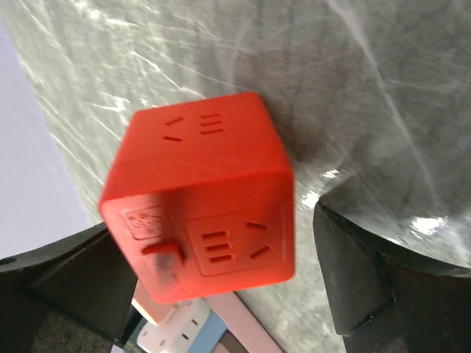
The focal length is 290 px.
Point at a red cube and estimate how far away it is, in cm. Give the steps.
Position in the image: (196, 200)
Endpoints: (102, 216), (293, 181)
Size in pixels = √((293 - 102)² + (216 - 181)²) = 194 px
True size ≈ 5.6 cm
Distance = focal length · true size / size in pixels = 290 · 5.6 / 194 = 8.4 cm
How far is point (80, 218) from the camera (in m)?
0.463
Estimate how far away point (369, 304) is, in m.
0.082
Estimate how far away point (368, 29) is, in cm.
9.1
